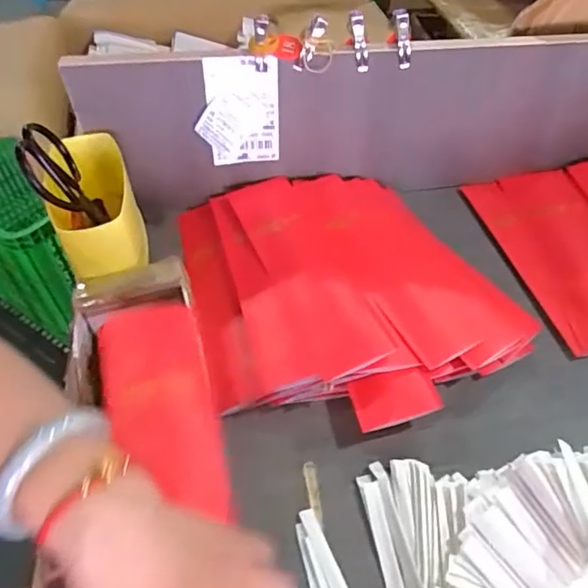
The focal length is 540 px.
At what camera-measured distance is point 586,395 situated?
51.1 centimetres

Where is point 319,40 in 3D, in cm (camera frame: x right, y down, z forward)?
(2.8, -26.4, 53.2)

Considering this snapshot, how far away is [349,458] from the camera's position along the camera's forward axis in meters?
0.476

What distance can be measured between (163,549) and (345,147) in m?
0.472

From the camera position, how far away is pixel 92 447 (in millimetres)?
307

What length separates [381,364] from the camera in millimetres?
490

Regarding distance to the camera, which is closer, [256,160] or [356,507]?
[356,507]

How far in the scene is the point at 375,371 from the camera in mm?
492

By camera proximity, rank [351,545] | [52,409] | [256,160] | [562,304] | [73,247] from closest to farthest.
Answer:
[52,409] < [351,545] < [73,247] < [562,304] < [256,160]

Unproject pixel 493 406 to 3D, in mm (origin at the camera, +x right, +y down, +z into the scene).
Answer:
(191, 105, 502)

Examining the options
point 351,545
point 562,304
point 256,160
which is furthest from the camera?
point 256,160

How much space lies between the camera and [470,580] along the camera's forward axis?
398 millimetres

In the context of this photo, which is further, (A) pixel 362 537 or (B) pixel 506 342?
(B) pixel 506 342

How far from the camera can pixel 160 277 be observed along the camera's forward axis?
533 millimetres

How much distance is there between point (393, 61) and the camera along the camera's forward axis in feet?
1.810

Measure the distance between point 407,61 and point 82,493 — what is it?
0.494 m

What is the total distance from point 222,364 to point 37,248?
0.660 meters

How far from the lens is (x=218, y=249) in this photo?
1.981 ft

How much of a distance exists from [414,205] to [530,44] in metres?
0.232

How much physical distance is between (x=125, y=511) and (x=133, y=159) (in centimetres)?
43.2

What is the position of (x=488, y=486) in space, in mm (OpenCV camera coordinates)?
(156, 150, 426)

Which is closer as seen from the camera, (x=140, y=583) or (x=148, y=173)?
(x=140, y=583)

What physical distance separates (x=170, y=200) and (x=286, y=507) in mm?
378
